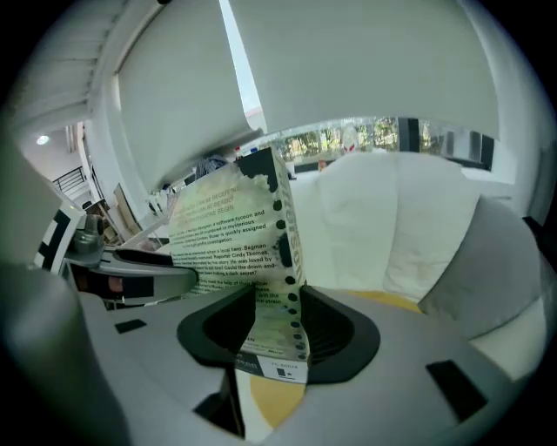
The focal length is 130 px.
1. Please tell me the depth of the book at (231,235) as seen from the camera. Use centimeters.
I'd estimate 11.2 cm.
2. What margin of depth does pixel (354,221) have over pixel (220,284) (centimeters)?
About 19.1 cm further away.
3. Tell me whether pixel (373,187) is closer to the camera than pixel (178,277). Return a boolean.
false
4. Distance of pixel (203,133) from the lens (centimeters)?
I'd say 67.1 cm.
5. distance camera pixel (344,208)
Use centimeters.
Pixel (344,208) sits about 32.2 cm away.
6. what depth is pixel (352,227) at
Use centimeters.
It's about 30.7 cm away.
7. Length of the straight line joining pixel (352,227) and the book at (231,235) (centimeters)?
Roughly 30.8 cm.
